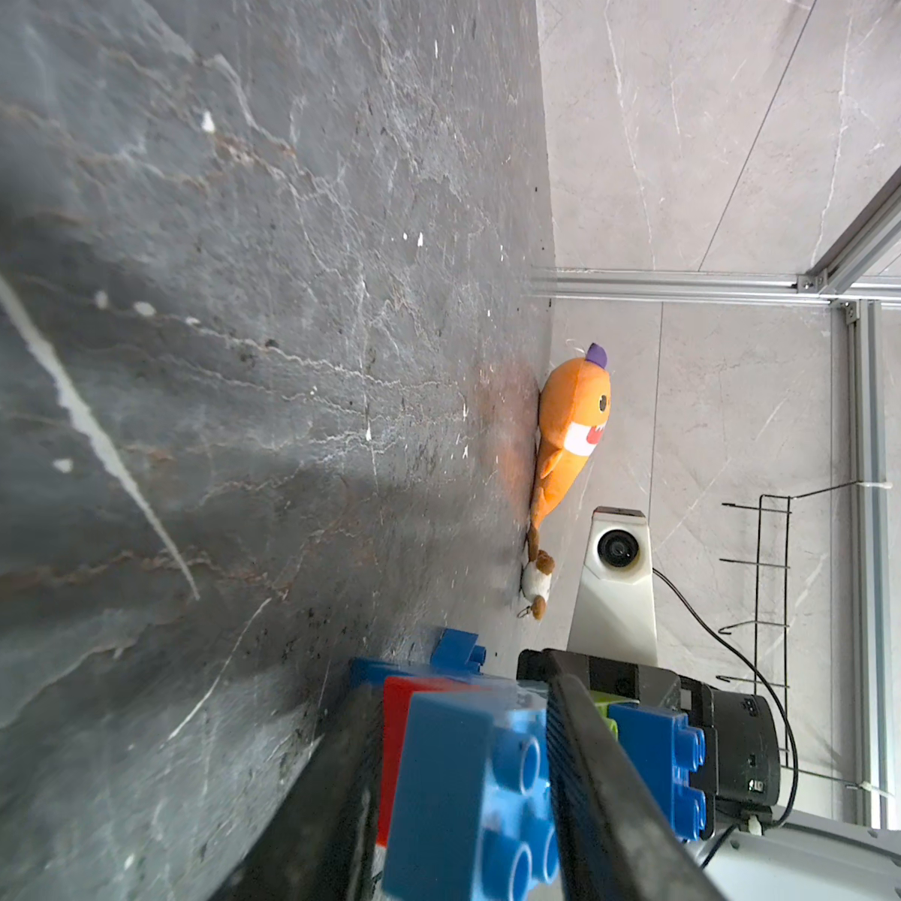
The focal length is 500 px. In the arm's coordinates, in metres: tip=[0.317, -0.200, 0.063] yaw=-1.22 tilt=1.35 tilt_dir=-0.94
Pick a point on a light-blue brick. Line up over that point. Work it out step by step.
Light-blue brick: at (465, 787)
Where the gripper would land: (228, 675)
Gap right in the image ≈ -0.015 m, after correcting for the viewing angle (in raw pixels, the point is right of the landing spot)
Gap up in the image ≈ 0.001 m
Image right, in the arm's axes = (cos(yaw), sin(yaw)) = (cos(-1.22), sin(-1.22)) = (0.344, -0.939)
Image up, in the arm's axes = (-sin(yaw), cos(yaw)) = (0.939, 0.344)
Move = gap right · image right + gap up · image up = -0.015 · (0.344, -0.939) + 0.001 · (0.939, 0.344) = (-0.004, 0.014) m
Goal = tip + move = (0.317, -0.200) + (-0.004, 0.014) = (0.313, -0.186) m
Distance to move = √((-0.004)² + 0.014²) = 0.015 m
Lined up already (within 0.02 m)? 0.015 < 0.02, so yes
